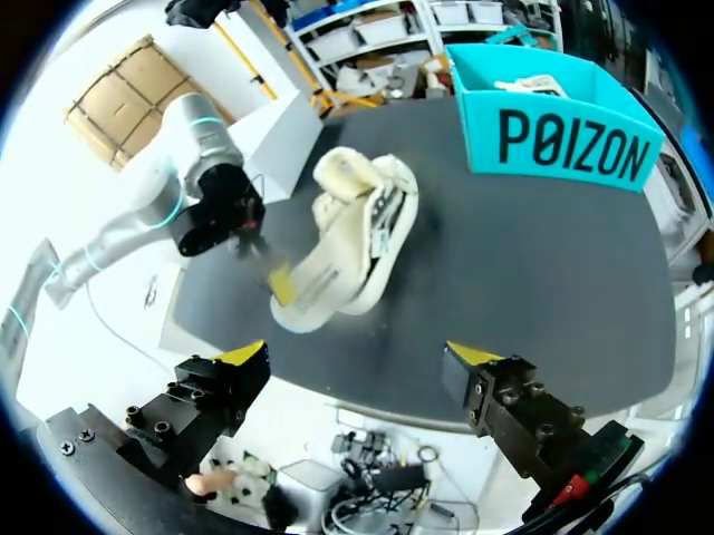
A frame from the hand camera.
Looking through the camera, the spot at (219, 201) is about 22.3 cm away.
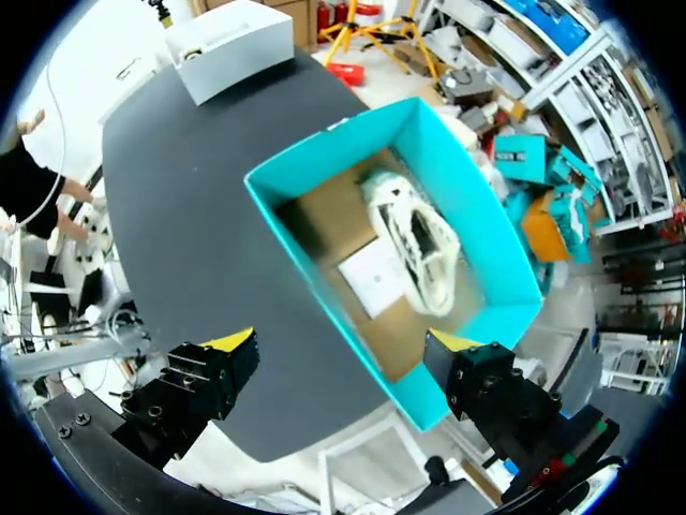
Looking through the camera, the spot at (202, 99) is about 38.6 cm away.
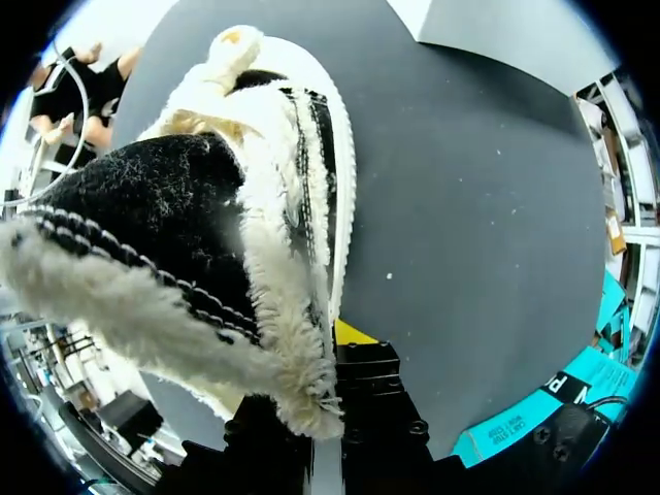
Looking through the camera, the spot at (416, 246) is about 12.9 cm away.
